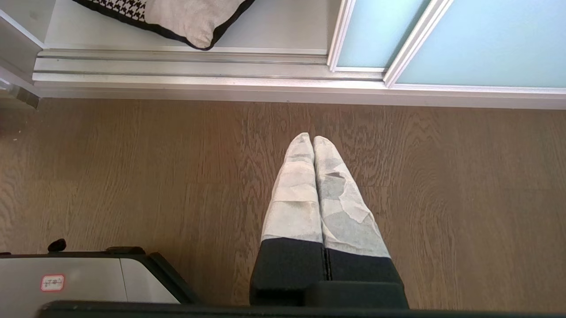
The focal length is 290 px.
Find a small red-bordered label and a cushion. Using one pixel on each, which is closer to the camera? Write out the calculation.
Small red-bordered label: pixel (51, 281), depth ~ 41.8 cm
Cushion: pixel (191, 21), depth ~ 60.8 cm
Depths: 41.8 < 60.8
Closer to the camera: small red-bordered label
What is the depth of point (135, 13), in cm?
65.5
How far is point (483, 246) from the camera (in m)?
0.708
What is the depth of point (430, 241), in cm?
70.4
